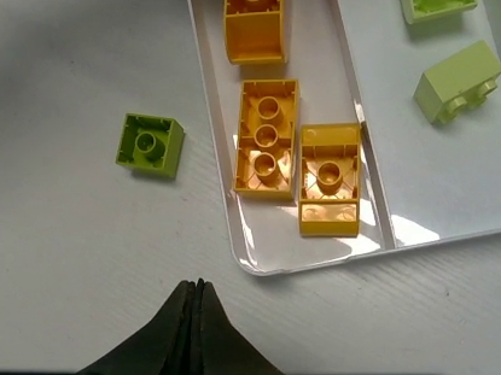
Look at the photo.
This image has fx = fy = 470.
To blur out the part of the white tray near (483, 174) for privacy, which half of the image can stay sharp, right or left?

Left.

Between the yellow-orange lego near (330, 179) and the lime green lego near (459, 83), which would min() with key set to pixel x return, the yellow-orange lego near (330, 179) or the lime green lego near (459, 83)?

The yellow-orange lego.

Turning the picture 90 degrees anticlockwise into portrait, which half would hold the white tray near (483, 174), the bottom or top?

Top.

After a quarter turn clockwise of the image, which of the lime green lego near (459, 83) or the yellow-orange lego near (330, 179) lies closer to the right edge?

The lime green lego.

